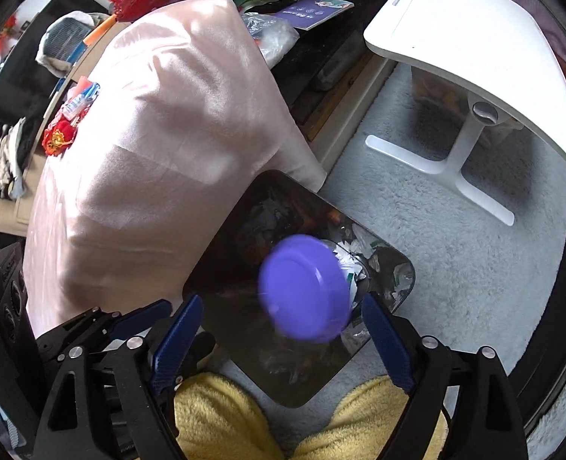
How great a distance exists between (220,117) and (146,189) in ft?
0.26

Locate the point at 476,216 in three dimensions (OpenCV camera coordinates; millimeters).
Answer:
(380, -29, 336)

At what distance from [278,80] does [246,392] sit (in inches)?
24.12

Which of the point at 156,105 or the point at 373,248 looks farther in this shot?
the point at 373,248

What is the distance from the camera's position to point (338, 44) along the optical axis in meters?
0.27

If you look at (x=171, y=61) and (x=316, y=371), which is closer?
(x=171, y=61)

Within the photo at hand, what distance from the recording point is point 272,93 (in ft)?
0.59

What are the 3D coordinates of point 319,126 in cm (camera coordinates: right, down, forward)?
(7.2, -20.4, 42.1)

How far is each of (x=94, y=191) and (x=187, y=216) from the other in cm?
9.4

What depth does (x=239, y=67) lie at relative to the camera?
14.5 cm

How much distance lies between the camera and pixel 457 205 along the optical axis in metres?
0.36

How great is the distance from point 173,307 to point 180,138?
200mm

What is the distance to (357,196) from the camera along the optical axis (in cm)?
43.9

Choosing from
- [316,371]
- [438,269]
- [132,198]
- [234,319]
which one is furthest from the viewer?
[438,269]

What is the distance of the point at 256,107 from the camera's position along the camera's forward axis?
17.9 centimetres

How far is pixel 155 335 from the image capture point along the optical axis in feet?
0.24

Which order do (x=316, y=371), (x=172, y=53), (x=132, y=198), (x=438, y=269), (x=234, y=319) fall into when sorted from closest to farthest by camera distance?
(x=172, y=53) < (x=132, y=198) < (x=316, y=371) < (x=234, y=319) < (x=438, y=269)

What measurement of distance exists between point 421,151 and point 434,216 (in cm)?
13.7

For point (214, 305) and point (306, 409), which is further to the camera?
point (306, 409)

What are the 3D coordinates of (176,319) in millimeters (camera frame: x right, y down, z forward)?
(-46, 39, 88)

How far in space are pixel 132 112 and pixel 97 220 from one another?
0.08 m

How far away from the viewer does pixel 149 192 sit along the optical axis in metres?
0.15

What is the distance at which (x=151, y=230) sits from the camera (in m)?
0.17
